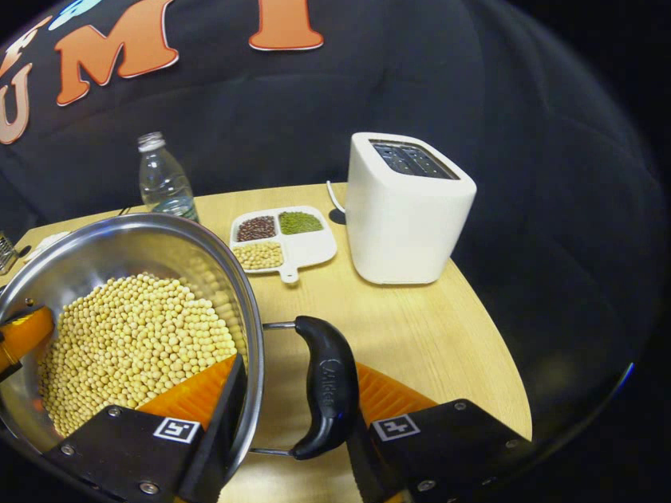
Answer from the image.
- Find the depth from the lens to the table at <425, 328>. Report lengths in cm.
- 26.9 centimeters
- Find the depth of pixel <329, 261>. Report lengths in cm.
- 35.5 centimeters
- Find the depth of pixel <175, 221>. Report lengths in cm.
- 15.5 centimeters
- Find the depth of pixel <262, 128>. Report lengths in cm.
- 50.1 centimeters
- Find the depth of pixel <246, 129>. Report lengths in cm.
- 49.1 centimeters
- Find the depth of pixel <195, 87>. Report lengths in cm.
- 38.1 centimeters
